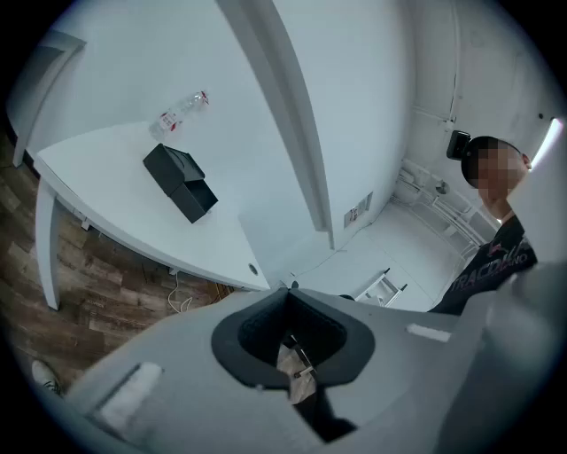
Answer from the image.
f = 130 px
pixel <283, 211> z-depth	119.0 cm
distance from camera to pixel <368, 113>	73.9 cm
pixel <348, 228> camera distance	186.8 cm
